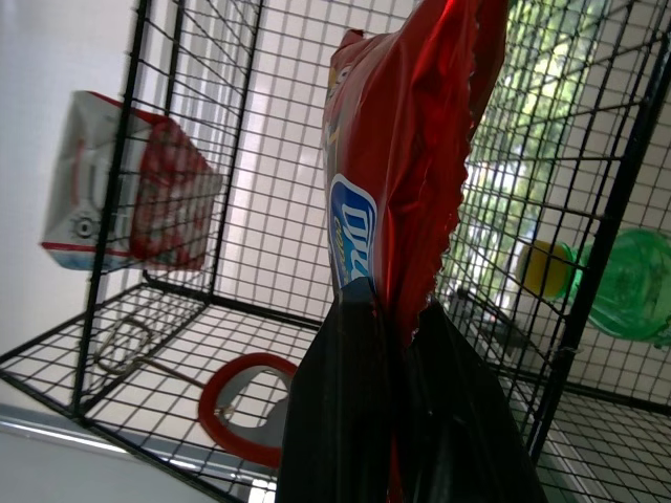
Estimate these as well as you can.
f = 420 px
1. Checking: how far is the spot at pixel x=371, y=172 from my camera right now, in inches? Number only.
3.4
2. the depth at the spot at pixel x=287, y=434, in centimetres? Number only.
6.1
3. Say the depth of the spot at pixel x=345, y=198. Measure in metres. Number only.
0.108
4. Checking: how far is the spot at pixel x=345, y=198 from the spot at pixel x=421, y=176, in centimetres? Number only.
4.4
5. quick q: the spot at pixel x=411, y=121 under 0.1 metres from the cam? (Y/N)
Y.
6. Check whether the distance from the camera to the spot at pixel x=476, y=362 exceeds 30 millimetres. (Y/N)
Y.
